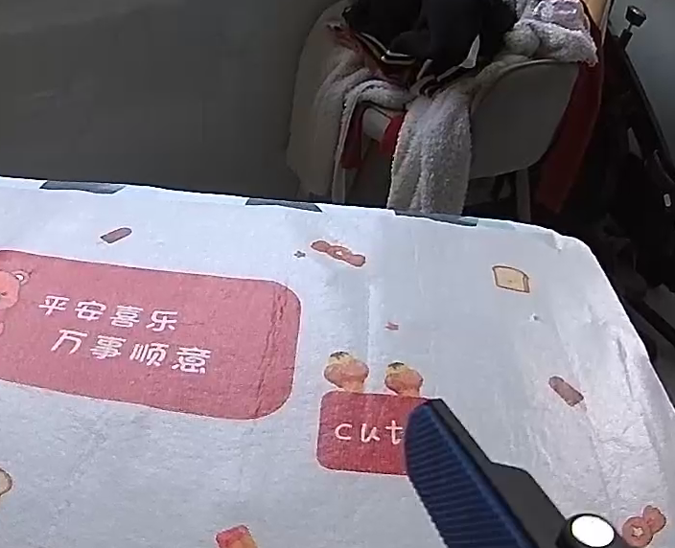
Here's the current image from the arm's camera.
distance from camera to pixel x=640, y=112? Roughly is fine.
Approximately 1.26 m.

What's the distance to pixel x=396, y=43 from the camera position? Roughly is fine.
Depth: 1.08 m.

Give the 3D distance separating pixel x=396, y=43 and pixel x=379, y=4. Roughly is fine.
roughly 0.19 m

Need the closer of pixel x=178, y=447 and pixel x=379, y=4 to the camera.
Pixel x=178, y=447, I think.

Would pixel x=199, y=539 be more than 0.67 m from the camera in this shot?
no

Relative to the camera, is pixel x=617, y=308 farther off than pixel x=456, y=139?
no

Distance from pixel x=456, y=139 to pixel x=199, y=539? Roughly is fine.
About 0.84 m.

